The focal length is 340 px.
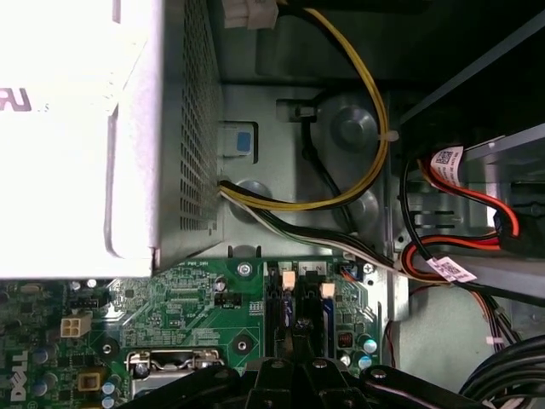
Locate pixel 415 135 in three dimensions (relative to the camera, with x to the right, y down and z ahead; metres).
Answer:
(0.077, -0.039, 0.182)

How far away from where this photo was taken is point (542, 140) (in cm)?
11.4

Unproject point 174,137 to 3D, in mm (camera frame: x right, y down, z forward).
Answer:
(-20, -14, 69)

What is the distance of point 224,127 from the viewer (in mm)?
210

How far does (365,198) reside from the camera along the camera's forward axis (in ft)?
0.706

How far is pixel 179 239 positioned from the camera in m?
0.074

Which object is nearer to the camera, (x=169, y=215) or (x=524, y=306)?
(x=169, y=215)

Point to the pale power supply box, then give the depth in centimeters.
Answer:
(94,137), 5.5 centimeters

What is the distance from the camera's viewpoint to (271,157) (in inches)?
8.38

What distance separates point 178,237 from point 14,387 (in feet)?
0.615

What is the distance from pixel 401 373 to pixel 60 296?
0.590 feet

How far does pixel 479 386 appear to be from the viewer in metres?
0.154

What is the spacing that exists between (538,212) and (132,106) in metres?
0.255

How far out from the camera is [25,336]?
0.185 meters

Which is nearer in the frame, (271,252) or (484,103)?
(484,103)

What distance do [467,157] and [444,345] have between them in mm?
137

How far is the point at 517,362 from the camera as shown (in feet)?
0.484

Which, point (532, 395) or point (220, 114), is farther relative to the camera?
point (220, 114)
